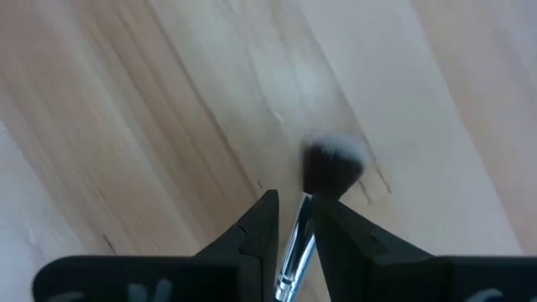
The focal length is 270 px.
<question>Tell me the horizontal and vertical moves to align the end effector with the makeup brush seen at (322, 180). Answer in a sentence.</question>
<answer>The planar move that aligns the end effector with the makeup brush seen at (322, 180) is 0.013 meters right and 0.003 meters up.</answer>
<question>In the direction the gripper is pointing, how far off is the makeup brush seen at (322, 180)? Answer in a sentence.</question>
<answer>Measured along the approach axis, the fingertips are short of the makeup brush seen at (322, 180) by 0.011 meters.</answer>
